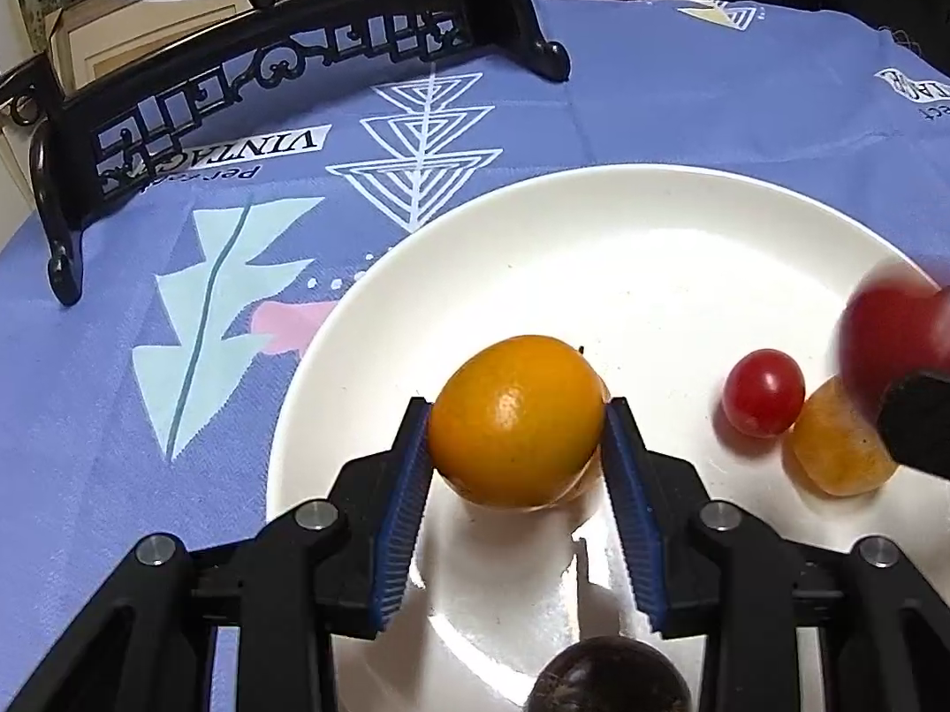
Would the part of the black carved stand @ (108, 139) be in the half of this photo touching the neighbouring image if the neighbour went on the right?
No.

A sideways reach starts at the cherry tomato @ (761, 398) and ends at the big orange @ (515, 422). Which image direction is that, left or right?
Left.

